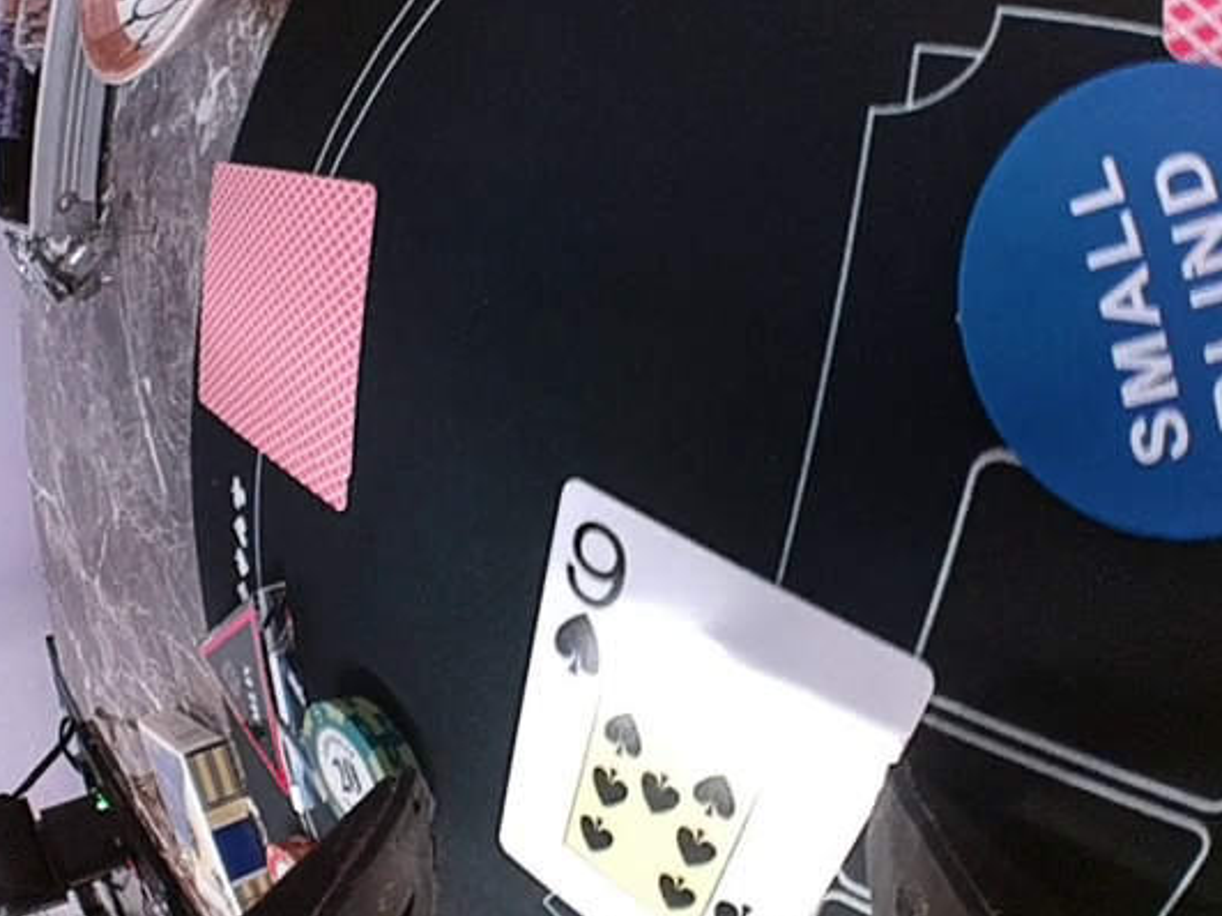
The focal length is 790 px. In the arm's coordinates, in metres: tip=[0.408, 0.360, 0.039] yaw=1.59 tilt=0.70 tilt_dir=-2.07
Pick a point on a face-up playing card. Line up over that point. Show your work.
Face-up playing card: at (714, 728)
Where the gripper would land: (734, 756)
Error right in the image ≈ -0.004 m
Error up in the image ≈ 0.003 m
Image right, in the arm's axes = (cos(yaw), sin(yaw)) = (cos(1.59), sin(1.59)) = (-0.019, 1.000)
Image up, in the arm's axes = (-sin(yaw), cos(yaw)) = (-1.000, -0.019)
Move = error right × image right + error up × image up = -0.004 × (-0.019, 1.000) + 0.003 × (-1.000, -0.019) = (-0.003, -0.004) m
Goal = tip + move = (0.408, 0.360) + (-0.003, -0.004) = (0.405, 0.356) m
Length of the move = √((-0.003)² + (-0.004)²) = 0.005 m
Lined up before the move (within 0.02 m)? 0.005 < 0.02, so yes
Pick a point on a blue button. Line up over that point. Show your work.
Blue button: at (1181, 279)
Where the gripper would land: (734, 756)
Error right in the image ≈ 0.054 m
Error up in the image ≈ 0.068 m
Image right, in the arm's axes = (cos(yaw), sin(yaw)) = (cos(1.59), sin(1.59)) = (-0.019, 1.000)
Image up, in the arm's axes = (-sin(yaw), cos(yaw)) = (-1.000, -0.019)
Move = error right × image right + error up × image up = 0.054 × (-0.019, 1.000) + 0.068 × (-1.000, -0.019) = (-0.069, 0.053) m
Goal = tip + move = (0.408, 0.360) + (-0.069, 0.053) = (0.339, 0.413) m
Length of the move = √((-0.069)² + 0.053²) = 0.087 m
Lined up before the move (within 0.02 m)? 0.087 ≥ 0.02, so no
